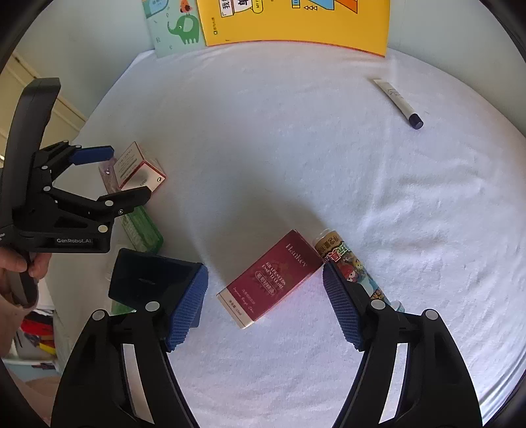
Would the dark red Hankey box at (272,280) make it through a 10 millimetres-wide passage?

no

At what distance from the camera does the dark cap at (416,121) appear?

The camera sees the dark cap at (416,121) at a depth of 144 millimetres.

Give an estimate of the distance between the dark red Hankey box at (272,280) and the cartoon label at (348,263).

Taking depth into account, the dark red Hankey box at (272,280) and the cartoon label at (348,263) are 47 millimetres apart.

